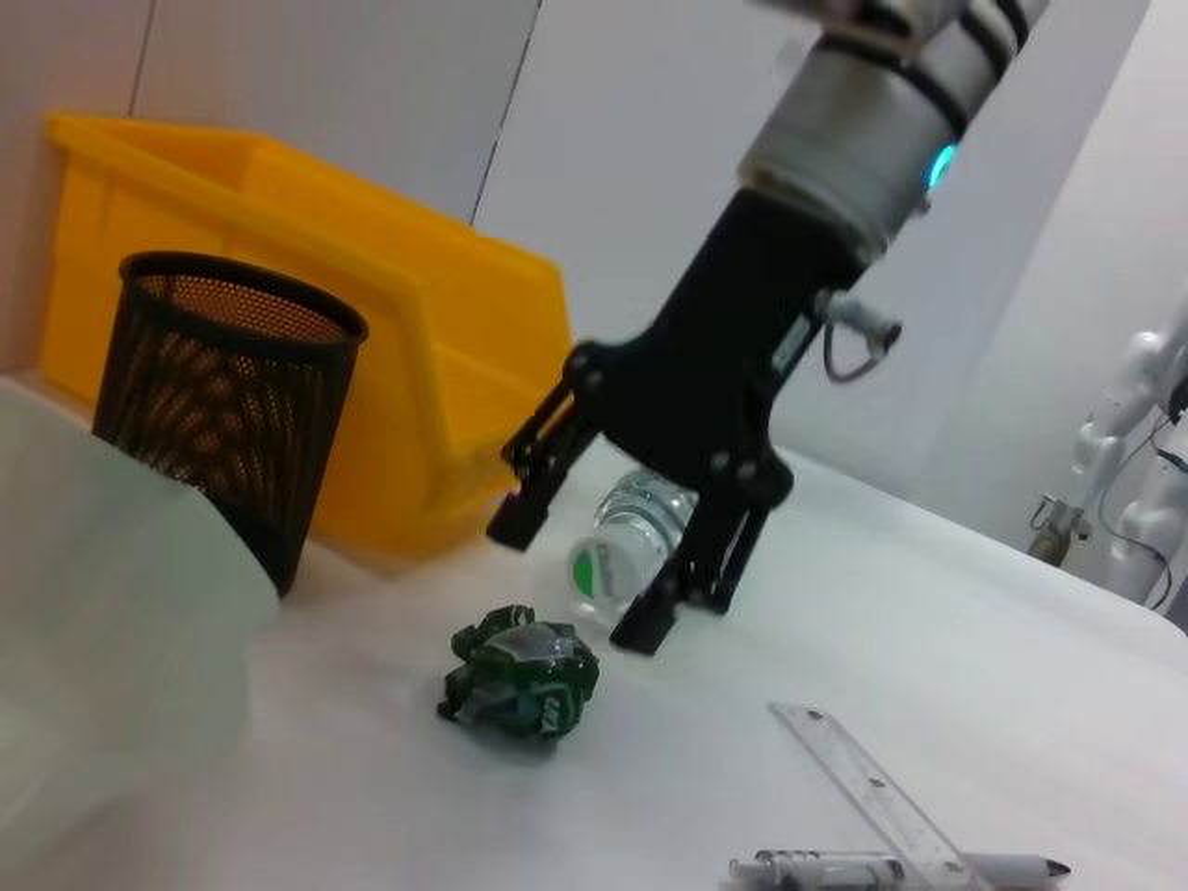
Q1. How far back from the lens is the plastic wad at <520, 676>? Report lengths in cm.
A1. 37.1

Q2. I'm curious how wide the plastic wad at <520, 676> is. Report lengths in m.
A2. 0.051

